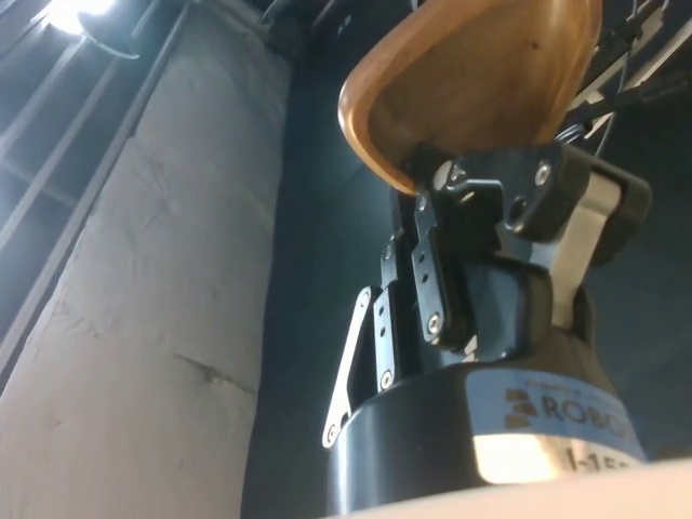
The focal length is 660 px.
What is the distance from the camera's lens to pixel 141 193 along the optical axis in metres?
2.344

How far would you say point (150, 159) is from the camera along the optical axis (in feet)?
8.308

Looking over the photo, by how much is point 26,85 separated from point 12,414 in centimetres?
132.6

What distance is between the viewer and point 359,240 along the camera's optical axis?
233.3 centimetres

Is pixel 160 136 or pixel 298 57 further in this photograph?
pixel 298 57

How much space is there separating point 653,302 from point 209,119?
242.2cm

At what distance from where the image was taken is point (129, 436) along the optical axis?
5.403ft

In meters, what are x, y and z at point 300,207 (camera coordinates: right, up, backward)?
(-0.211, 0.277, -2.858)

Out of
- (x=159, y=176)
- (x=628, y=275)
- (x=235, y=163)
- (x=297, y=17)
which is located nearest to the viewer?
(x=628, y=275)

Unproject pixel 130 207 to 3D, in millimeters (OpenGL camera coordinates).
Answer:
(-742, 217, -2248)

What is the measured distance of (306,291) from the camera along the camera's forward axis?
2361mm

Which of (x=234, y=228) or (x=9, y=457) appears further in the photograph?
(x=234, y=228)

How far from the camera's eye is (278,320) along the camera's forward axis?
236.2cm

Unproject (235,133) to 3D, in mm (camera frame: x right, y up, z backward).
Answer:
(-552, 668, -3209)

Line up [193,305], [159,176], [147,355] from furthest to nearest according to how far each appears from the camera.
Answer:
[159,176], [193,305], [147,355]

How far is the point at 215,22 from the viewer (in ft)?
13.058

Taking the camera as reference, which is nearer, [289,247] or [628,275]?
[628,275]

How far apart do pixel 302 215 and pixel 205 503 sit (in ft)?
4.542

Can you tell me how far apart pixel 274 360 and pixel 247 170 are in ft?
3.799

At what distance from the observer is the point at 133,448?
163.1cm

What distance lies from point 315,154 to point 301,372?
1388 mm

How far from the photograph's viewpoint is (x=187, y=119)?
2943 mm

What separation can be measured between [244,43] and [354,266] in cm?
241.7
